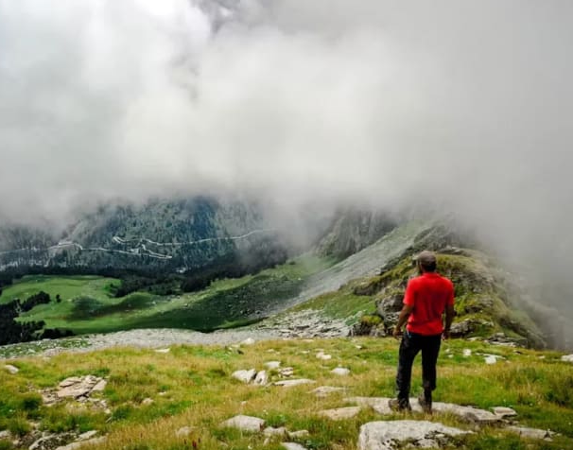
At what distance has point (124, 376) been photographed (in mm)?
21004

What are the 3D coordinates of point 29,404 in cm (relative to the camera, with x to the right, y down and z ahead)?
(-1103, 772, 1742)

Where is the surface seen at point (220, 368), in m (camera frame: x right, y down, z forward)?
(-3.98, 8.71, 24.53)

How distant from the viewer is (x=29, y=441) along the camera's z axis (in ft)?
48.3

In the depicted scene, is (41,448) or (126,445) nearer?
(126,445)

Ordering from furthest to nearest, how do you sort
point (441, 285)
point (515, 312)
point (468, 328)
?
point (515, 312), point (468, 328), point (441, 285)

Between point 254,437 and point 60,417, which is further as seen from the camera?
point 60,417

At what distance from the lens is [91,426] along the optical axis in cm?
1551

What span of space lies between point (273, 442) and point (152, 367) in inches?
630

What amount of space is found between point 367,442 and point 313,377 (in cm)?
1358

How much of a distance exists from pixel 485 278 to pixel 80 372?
58.8 meters

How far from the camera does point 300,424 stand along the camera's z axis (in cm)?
1077

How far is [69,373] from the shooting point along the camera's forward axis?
849 inches

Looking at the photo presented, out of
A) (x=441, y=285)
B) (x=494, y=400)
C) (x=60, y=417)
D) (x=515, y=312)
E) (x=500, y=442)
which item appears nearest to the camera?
(x=500, y=442)

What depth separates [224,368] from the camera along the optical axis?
24.7 metres

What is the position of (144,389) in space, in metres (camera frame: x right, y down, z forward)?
(-6.94, 8.03, 19.77)

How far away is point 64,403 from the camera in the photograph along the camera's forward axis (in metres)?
18.1

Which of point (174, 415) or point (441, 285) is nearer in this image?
point (441, 285)

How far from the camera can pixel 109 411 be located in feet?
56.4

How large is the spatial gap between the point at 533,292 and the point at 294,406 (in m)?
79.3

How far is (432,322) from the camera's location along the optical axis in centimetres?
1091

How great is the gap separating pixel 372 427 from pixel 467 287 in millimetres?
57180

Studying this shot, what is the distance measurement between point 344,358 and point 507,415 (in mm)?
18555
